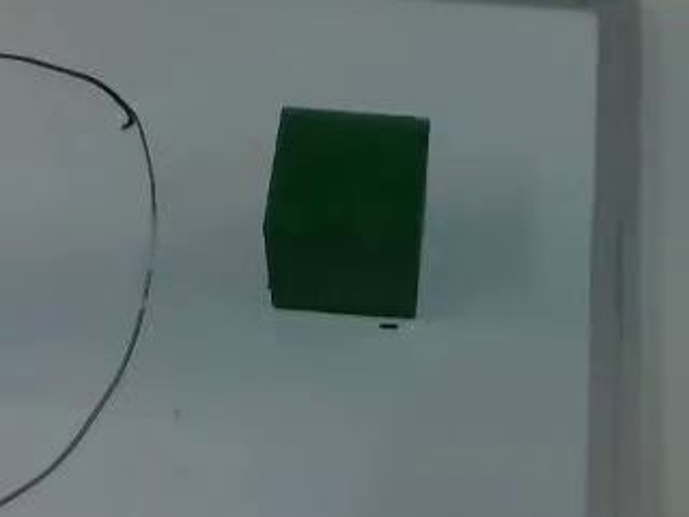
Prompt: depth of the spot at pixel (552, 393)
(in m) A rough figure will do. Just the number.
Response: 0.43

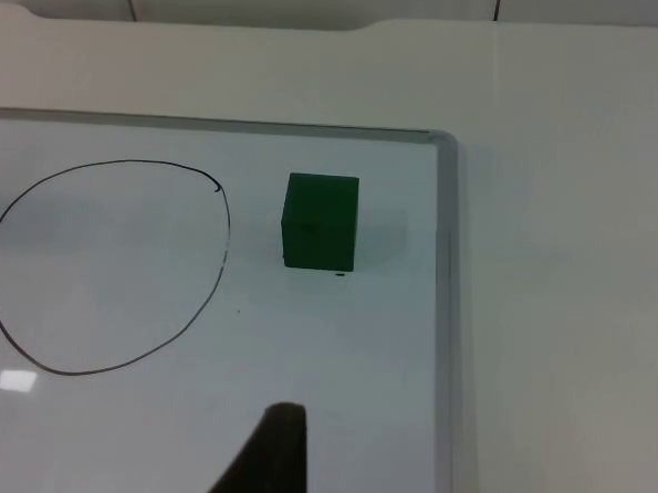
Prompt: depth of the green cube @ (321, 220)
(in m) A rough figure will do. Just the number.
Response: 0.45

